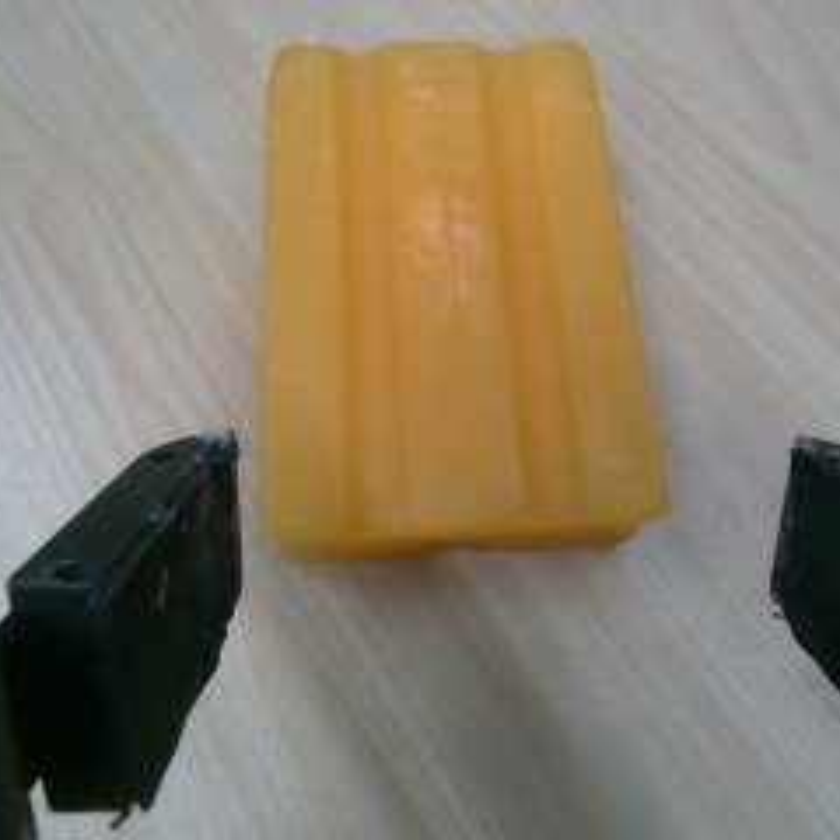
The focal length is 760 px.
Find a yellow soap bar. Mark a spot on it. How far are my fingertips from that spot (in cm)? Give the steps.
Where the fingertips would meet: pixel (492, 463), depth ≈ 11.2 cm
Yellow soap bar: pixel (456, 411), depth ≈ 13.7 cm
Ahead = object depth - fingertip depth = 13.7 - 11.2 = 2.5 cm
Right of the fingertips ≈ -0.5 cm
Down from the fingertips ≈ -0.8 cm
Straight-line distance = √(ahead² + right² + down²) = √(2.5² + (-0.5)² + (-0.8)²) = 2.7 cm
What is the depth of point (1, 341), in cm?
17.2
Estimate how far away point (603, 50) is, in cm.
20.3
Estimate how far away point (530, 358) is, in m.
0.141
